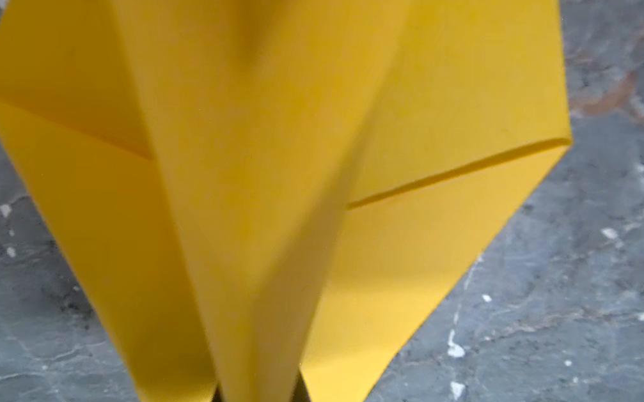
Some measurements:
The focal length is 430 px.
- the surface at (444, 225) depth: 9.1 cm
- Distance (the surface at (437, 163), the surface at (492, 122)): 1.2 cm
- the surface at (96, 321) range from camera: 9.7 cm
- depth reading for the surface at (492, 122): 8.2 cm
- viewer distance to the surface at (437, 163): 8.4 cm
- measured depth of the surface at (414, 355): 11.2 cm
